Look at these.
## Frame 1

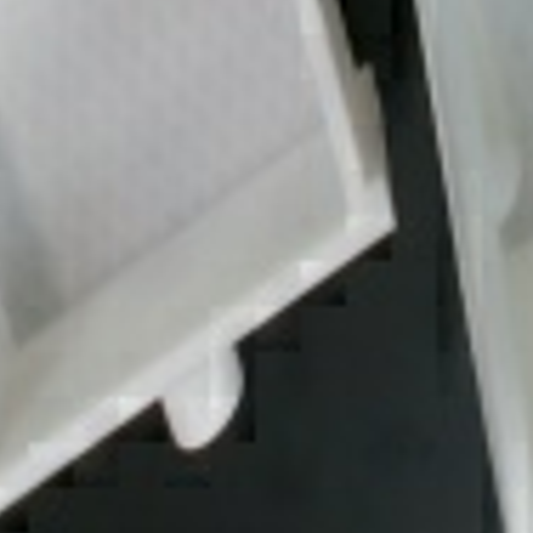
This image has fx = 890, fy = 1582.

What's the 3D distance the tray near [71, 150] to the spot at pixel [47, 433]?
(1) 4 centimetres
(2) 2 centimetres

(1)

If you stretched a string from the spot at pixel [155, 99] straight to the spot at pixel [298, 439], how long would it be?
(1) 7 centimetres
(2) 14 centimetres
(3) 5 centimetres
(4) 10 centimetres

(1)

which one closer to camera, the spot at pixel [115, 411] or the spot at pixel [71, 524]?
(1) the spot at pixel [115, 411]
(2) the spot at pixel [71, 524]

(1)

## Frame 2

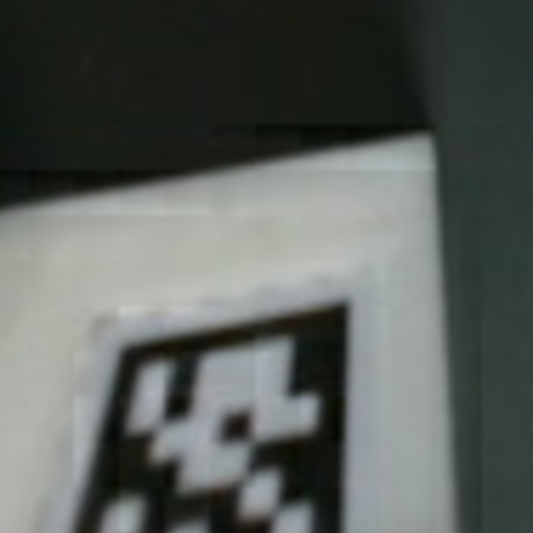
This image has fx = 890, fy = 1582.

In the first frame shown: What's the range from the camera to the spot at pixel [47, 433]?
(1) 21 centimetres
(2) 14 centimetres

(1)

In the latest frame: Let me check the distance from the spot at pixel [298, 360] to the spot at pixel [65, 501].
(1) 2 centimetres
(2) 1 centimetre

(1)

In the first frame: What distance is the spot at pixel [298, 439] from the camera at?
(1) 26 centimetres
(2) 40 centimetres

(1)

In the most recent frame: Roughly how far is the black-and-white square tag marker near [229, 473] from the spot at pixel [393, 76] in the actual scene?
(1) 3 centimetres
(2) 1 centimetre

(1)

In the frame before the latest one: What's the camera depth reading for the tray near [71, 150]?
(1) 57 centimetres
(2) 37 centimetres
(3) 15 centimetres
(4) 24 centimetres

(4)

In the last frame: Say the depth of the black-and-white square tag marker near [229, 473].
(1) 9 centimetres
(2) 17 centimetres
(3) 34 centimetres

(1)

